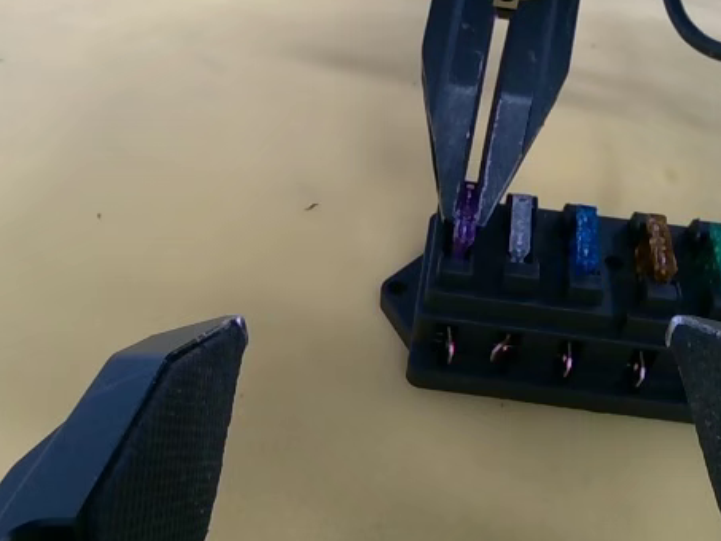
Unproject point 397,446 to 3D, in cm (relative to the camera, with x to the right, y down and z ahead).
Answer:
(0.9, 4.2, 14.9)

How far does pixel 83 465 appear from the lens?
62mm

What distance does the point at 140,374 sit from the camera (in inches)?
2.91

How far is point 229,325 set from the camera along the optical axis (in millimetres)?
96

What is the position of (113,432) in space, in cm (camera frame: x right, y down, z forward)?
(-2.5, 1.7, 6.5)

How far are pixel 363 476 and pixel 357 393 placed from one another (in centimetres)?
2.2

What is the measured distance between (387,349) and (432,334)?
1.8 cm

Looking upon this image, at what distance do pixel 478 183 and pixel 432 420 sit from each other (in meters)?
0.059

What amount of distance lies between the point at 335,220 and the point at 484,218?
0.062 metres

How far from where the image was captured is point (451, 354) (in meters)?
0.153

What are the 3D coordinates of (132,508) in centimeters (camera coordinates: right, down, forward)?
(-2.4, 2.5, 6.5)

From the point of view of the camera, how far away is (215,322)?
96 mm

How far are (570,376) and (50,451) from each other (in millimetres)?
122

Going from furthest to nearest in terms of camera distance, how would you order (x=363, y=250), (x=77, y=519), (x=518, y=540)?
(x=363, y=250), (x=518, y=540), (x=77, y=519)

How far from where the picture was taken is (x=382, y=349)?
16.7 cm

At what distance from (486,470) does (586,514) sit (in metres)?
0.025

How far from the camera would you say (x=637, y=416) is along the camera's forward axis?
6.12 inches

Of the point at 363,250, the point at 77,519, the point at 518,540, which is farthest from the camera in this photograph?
the point at 363,250

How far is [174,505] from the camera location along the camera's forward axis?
7.5 cm

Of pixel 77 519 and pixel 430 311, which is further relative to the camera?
pixel 430 311

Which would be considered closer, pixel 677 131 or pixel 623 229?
pixel 623 229

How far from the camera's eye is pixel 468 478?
0.476ft

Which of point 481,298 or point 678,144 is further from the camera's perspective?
point 678,144
